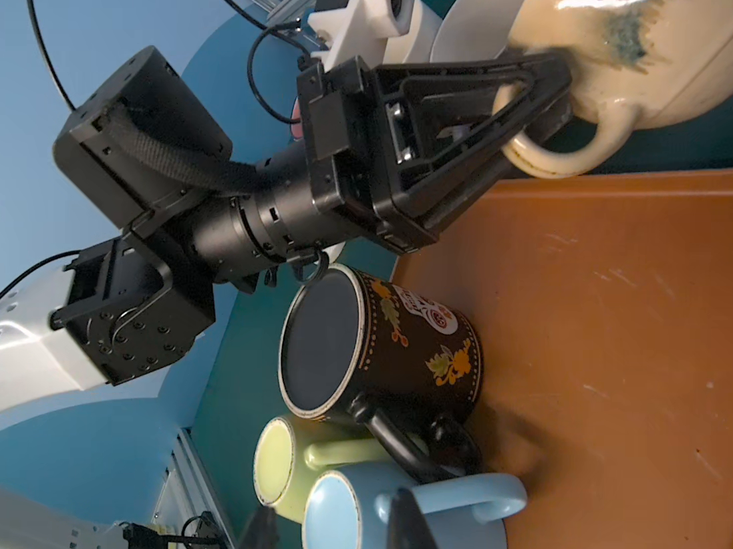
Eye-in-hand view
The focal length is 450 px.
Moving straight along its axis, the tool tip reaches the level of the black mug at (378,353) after 0.167 m.
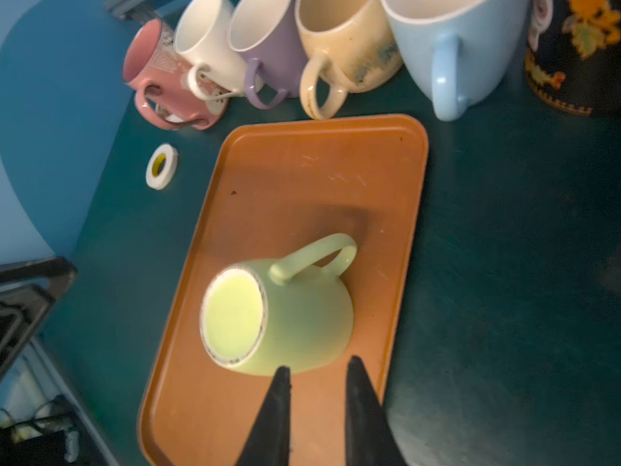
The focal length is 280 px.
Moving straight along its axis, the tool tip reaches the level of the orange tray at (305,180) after 0.234 m.
